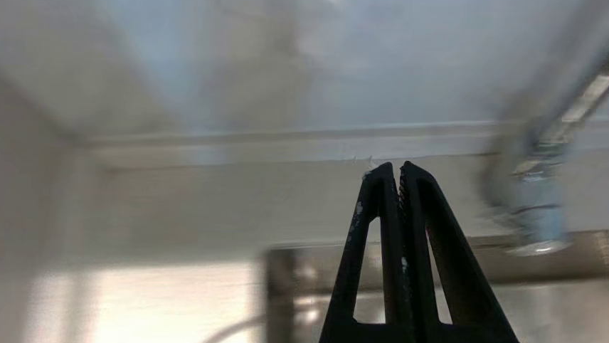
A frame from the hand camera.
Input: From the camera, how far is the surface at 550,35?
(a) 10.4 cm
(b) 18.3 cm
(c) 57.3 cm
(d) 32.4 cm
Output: d
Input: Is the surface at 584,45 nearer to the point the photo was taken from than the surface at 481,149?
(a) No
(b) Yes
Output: b
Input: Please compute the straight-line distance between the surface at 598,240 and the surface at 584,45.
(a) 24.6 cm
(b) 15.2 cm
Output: a
